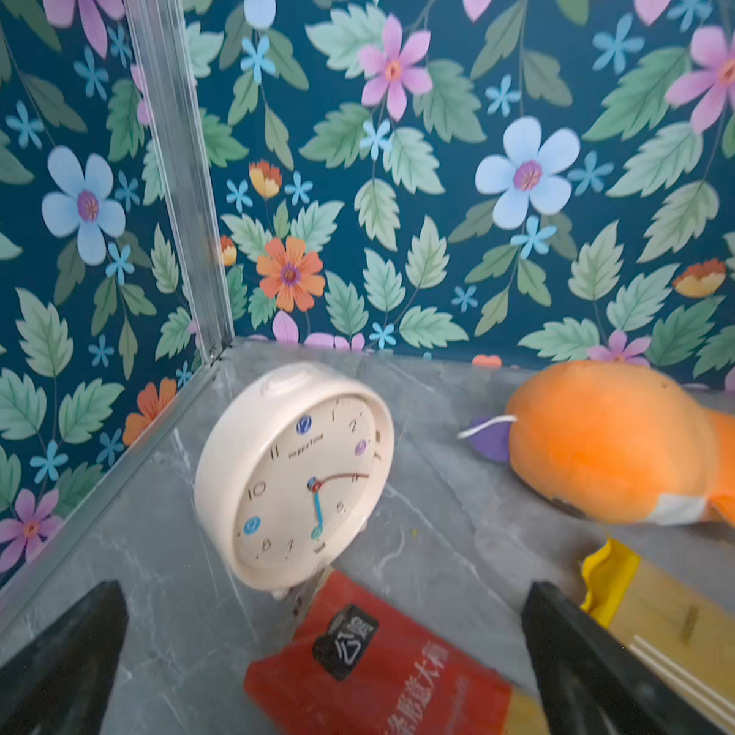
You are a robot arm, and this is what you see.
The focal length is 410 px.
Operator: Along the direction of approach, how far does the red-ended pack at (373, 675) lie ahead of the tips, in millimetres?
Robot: Roughly 50 millimetres.
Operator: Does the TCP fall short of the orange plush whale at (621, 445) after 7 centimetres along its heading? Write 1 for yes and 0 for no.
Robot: 1
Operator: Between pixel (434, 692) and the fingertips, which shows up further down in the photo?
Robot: In the photo, pixel (434, 692) appears further down.
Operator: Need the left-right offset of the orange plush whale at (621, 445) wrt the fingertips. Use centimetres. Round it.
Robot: Around 17 centimetres to the right.
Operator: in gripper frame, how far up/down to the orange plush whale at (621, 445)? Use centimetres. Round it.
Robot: Shift 5 centimetres down.
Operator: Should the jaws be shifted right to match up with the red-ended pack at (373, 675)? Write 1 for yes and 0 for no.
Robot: 1
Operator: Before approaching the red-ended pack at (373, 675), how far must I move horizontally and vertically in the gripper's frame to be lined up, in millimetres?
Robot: Go 23 millimetres to the right and 116 millimetres down.
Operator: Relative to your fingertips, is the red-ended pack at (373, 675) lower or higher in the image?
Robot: The red-ended pack at (373, 675) is lower in the image.
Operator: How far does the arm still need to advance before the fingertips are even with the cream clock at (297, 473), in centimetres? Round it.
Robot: 12 centimetres.
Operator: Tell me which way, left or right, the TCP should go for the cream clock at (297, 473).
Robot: From what I can see, left.
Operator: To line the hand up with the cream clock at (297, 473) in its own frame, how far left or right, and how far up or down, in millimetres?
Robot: To center the cream clock at (297, 473) on the tool axis, the gripper moves 15 millimetres to the left and 65 millimetres down.
